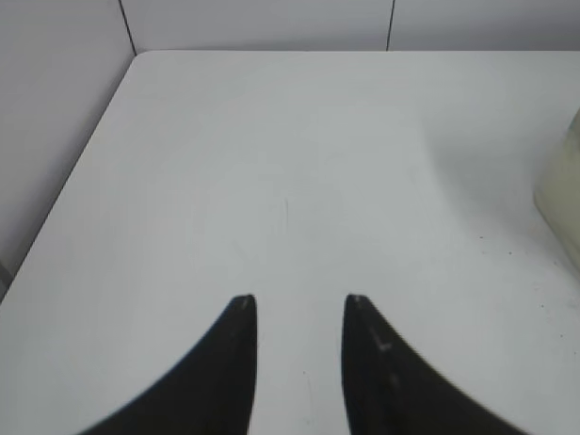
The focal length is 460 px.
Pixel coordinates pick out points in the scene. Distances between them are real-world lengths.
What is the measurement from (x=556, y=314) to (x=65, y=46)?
57.7 cm

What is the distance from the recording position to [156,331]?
394mm

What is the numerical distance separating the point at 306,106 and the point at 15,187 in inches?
13.52

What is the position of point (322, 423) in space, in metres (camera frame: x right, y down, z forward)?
(0.024, 0.150, 0.345)

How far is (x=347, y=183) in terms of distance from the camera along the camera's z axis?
0.506m

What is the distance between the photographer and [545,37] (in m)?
0.724

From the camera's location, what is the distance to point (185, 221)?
0.475m

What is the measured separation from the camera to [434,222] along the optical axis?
46.8cm

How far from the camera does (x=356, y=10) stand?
68.5 cm

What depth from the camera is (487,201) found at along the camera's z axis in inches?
19.09

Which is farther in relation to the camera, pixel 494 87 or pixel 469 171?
pixel 494 87

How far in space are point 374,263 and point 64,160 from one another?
377 millimetres

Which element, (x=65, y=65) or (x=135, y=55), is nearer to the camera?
(x=65, y=65)

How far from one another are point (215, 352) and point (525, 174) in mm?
506

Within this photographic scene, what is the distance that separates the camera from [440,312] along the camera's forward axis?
1.325 feet

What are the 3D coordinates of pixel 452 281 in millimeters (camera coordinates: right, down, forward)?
(147, 57, 424)

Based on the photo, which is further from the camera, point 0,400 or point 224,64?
point 224,64

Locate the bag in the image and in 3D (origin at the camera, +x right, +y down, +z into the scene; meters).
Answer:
(566, 196), at (0.244, -0.019, 0.414)
